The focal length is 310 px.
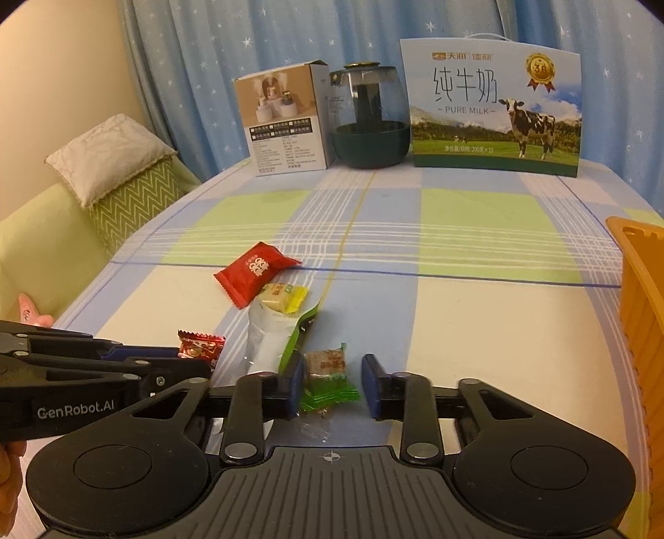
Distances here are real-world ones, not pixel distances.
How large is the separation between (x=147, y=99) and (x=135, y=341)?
1412 mm

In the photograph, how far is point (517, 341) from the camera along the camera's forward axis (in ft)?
0.57

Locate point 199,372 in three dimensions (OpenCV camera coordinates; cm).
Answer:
(-7.3, 4.8, 15.8)

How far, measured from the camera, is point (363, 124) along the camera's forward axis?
0.43 metres

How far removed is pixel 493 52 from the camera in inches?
11.37

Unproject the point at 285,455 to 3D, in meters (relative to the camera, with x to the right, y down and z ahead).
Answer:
(-0.009, 0.034, 0.056)

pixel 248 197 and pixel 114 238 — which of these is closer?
pixel 248 197

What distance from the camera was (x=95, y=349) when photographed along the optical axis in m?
0.14

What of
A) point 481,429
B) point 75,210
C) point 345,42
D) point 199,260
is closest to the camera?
point 481,429

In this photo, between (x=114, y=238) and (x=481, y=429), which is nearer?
(x=481, y=429)

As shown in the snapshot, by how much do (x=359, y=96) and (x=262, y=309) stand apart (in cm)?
35.4

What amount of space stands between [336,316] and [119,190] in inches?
42.16

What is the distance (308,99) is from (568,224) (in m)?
0.40

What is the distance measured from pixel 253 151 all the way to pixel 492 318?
0.46 meters

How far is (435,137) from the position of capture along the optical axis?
1.305ft

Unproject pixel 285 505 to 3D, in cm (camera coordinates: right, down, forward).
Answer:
(-0.7, 3.7, 4.3)

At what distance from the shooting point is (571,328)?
0.553 feet

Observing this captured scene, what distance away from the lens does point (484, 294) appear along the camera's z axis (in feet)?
0.69

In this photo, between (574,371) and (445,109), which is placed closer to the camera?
(574,371)

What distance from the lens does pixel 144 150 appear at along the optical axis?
935mm

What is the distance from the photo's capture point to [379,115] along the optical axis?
0.42m

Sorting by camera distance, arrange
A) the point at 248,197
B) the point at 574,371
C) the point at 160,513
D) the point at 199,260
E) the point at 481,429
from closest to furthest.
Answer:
the point at 160,513
the point at 481,429
the point at 574,371
the point at 199,260
the point at 248,197

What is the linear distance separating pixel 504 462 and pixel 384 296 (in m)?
0.18
